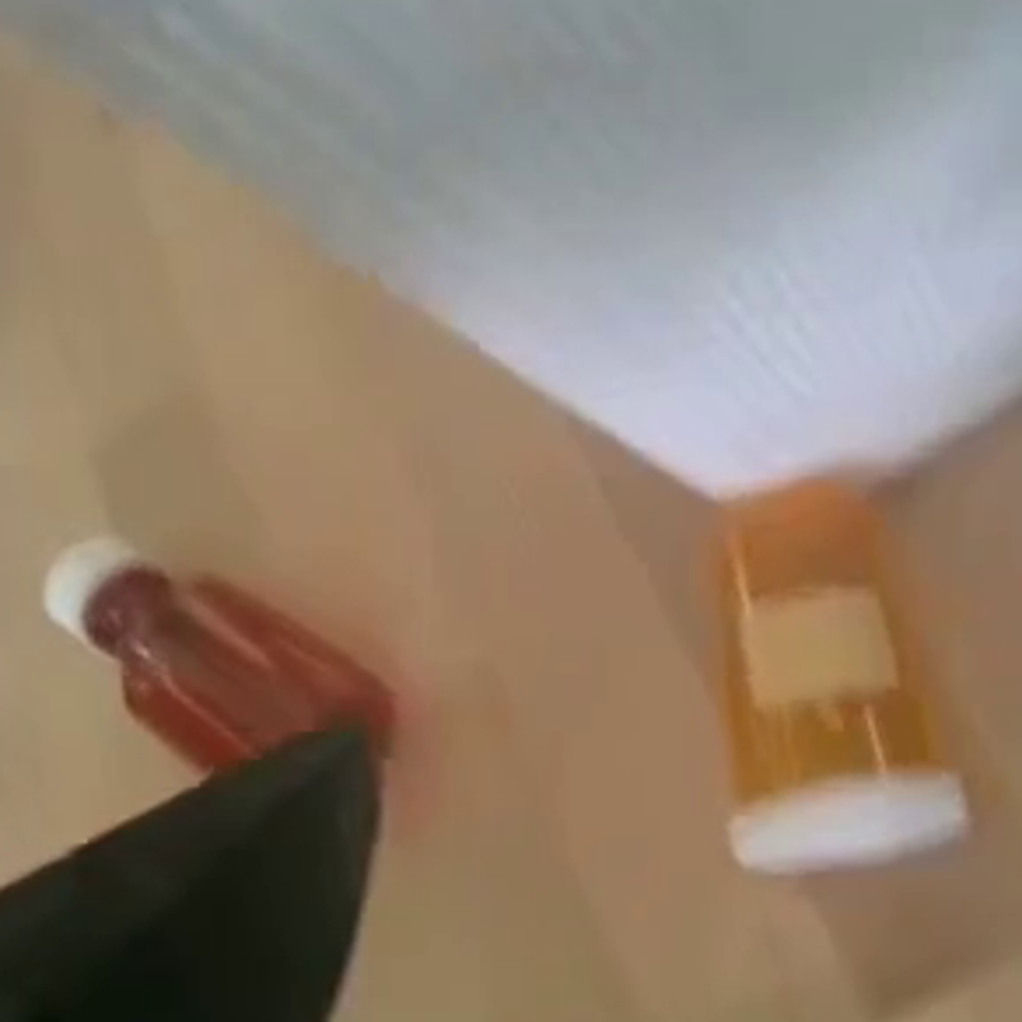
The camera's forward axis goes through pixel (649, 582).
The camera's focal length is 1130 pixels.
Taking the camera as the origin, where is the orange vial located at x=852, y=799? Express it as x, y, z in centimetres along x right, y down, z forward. (3.7, 4.2, 20.1)
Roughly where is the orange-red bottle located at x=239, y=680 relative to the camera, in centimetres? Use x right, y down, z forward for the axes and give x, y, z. (-9.8, 2.8, 27.2)
